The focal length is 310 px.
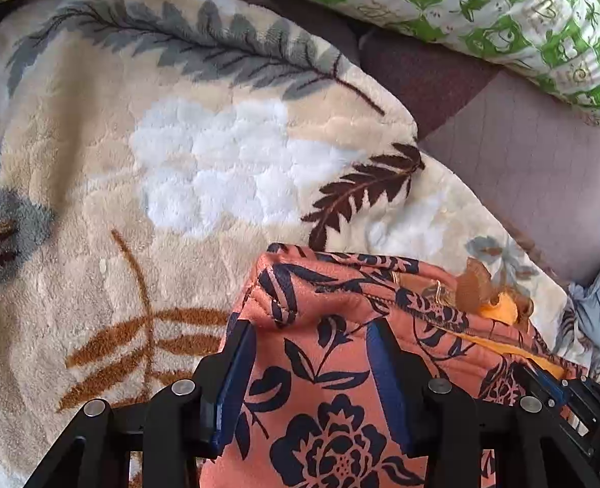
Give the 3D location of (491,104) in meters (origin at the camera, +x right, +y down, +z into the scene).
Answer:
(0.170, -0.125, 0.225)

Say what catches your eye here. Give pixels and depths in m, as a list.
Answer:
- mauve quilted cover (536, 162): 0.255 m

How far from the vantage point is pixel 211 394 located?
7.6cm

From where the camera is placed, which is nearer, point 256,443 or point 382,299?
point 256,443

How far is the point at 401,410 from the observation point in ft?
0.239

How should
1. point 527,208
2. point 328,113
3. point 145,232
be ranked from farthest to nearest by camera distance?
point 527,208 → point 328,113 → point 145,232

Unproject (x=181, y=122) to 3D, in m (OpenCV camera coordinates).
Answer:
(-0.069, -0.070, 0.165)

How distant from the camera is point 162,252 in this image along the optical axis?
151 mm

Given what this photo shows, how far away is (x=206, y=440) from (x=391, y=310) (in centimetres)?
12.6

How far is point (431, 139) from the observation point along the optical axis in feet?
0.894

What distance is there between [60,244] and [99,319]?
4.2cm

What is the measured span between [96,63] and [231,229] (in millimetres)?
136

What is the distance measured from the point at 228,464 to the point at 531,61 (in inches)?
12.66

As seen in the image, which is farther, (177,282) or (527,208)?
(527,208)

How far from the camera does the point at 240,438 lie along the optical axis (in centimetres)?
12.0

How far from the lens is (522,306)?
0.284 metres

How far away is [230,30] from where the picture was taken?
6.17 inches

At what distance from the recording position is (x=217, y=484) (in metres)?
0.109
